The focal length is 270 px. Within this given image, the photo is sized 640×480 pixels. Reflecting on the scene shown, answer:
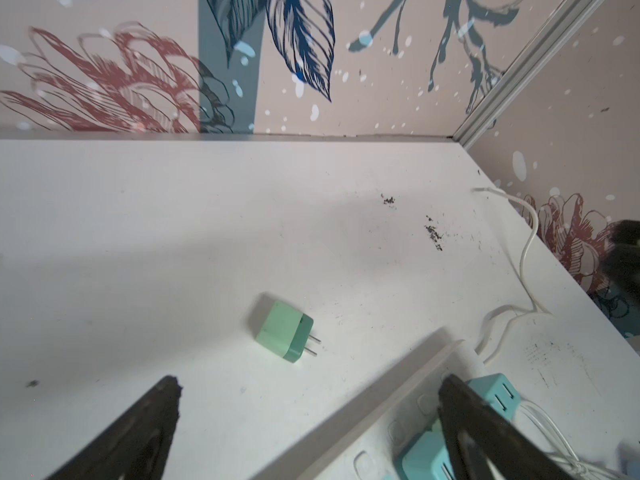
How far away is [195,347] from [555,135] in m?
0.747

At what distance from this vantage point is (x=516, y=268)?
498mm

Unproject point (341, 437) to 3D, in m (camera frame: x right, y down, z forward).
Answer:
(0.019, 0.172, 0.256)

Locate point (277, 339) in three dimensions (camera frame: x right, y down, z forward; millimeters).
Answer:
(-41, 87, 253)

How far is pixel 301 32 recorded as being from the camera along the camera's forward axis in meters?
0.380

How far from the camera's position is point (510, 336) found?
40.3 cm

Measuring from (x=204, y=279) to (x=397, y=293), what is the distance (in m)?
0.245

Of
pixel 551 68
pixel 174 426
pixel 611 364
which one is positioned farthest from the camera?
pixel 551 68

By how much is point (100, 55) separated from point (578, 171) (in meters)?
0.813

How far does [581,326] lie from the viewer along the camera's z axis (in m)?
0.473

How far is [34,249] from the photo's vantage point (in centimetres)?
24.0

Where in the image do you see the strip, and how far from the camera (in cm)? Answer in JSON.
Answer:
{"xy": [419, 393], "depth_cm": 27.4}

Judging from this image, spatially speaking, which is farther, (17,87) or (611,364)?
(611,364)

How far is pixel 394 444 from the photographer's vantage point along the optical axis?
242 millimetres

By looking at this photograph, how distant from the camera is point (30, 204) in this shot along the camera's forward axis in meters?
0.258

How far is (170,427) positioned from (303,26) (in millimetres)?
444

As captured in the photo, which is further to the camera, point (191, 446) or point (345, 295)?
point (345, 295)

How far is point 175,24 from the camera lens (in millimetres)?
310
